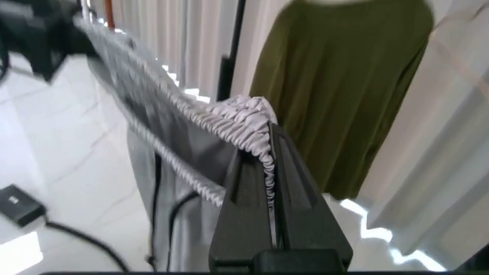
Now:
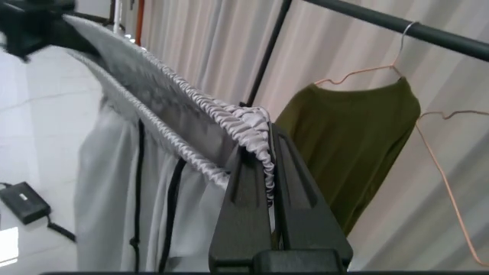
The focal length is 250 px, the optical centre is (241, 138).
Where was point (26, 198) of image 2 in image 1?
[17, 201]
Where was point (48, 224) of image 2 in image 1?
[46, 223]
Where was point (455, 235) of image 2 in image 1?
[478, 163]
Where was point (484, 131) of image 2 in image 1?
out of view
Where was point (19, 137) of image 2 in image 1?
out of view
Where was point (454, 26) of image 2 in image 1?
out of view
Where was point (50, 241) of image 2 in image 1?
[52, 239]
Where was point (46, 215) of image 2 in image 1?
[43, 215]
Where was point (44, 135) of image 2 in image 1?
[26, 134]
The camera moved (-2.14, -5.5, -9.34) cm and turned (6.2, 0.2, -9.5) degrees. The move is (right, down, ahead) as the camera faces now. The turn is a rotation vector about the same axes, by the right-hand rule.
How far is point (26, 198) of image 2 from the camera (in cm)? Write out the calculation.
Same point in image 1: (17, 201)
Lens distortion: small
With the camera's turn undone = (17, 201) rotated by (-6.2, -0.2, 9.5) degrees = (0, 191)
Shift in x = 0 − 26 = -26 px
Pixels from centre = 0 − 241 = -241 px
Depth = (focal length × move right − pixels from centre × move ahead) / shift = (250 × (-2.14) − (-241) × (-9.34)) / (-26) = (-535 − 2250.94) / (-26) = -2785.94 / (-26) = 107.2 cm
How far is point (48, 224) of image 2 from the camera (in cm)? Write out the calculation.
Same point in image 1: (46, 223)
Lens distortion: small
With the camera's turn undone = (46, 223) rotated by (-6.2, -0.2, 9.5) degrees = (23, 219)
Shift in x = 23 − 48 = -25 px
Pixels from centre = 23 − 241 = -218 px
Depth = (focal length × move right − pixels from centre × move ahead) / shift = (250 × (-2.14) − (-218) × (-9.34)) / (-25) = (-535 − 2036.12) / (-25) = -2571.12 / (-25) = 102.8 cm
